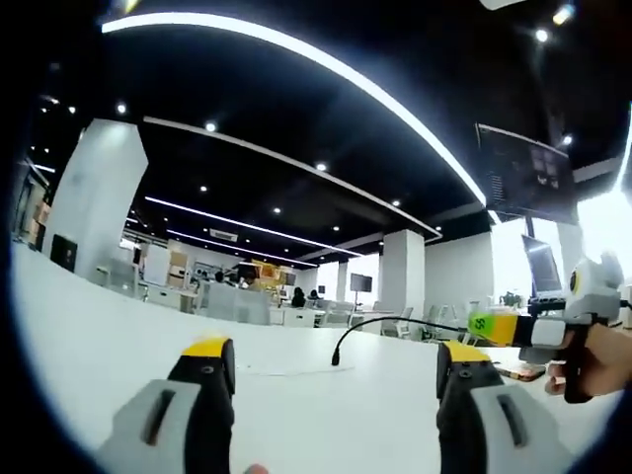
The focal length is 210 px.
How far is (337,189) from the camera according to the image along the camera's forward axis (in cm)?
367.4

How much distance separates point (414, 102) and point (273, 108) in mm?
1696

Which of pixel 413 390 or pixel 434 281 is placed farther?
pixel 434 281

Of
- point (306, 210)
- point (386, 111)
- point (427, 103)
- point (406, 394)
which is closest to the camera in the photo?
point (406, 394)

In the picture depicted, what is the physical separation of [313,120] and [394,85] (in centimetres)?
113.2

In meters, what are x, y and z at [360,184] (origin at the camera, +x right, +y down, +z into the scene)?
(0.510, -1.028, 3.540)

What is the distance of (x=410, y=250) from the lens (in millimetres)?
4284

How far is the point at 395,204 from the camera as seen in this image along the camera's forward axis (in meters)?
3.69

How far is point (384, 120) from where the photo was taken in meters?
2.21

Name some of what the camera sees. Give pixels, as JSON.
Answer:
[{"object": "thin black data cable", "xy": [395, 319]}, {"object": "flat white table", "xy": [89, 337]}]

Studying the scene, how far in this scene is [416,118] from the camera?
5.355 feet

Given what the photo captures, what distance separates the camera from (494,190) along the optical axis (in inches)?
22.02

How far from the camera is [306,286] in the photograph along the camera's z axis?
20.657ft

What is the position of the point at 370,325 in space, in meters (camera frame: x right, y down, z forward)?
(0.568, 1.209, 2.838)

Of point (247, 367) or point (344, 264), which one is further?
point (344, 264)

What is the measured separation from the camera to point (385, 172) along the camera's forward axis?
3.16 meters

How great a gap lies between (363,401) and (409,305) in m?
4.10

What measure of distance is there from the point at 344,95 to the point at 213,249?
5622 millimetres
